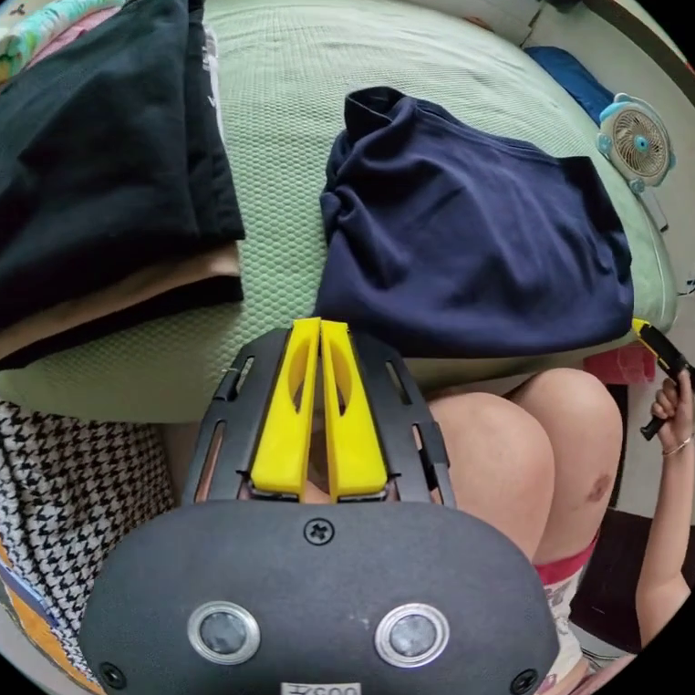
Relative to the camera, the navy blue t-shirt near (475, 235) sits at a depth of 26.8 centimeters.
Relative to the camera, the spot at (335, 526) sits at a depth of 5.0 centimeters.
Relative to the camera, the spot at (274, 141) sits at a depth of 23.7 centimeters.
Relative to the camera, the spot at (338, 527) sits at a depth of 5.0 centimeters.
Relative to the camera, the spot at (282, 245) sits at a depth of 24.3 centimeters.
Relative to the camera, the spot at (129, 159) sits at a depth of 9.5 centimeters.
